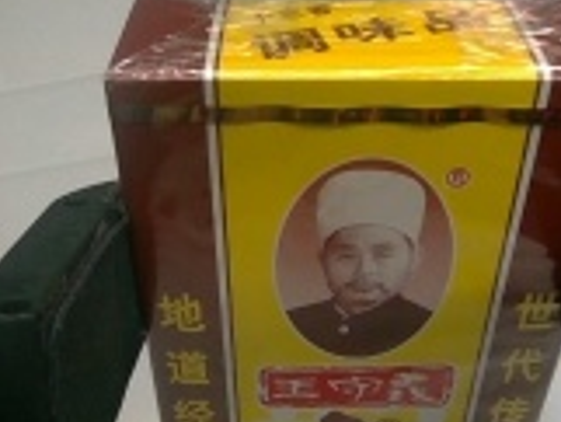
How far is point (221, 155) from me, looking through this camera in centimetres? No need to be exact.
approx. 8 centimeters
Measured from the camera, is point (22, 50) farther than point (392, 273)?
yes
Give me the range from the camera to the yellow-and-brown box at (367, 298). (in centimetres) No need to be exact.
approx. 9 centimeters
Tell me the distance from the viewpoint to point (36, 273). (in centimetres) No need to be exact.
approx. 7 centimeters
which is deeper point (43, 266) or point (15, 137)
point (15, 137)
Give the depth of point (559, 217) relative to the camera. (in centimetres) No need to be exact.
approx. 8 centimeters
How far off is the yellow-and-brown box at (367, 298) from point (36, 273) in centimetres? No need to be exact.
approx. 4 centimeters
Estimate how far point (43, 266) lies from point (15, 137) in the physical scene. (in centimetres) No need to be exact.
approx. 13 centimeters
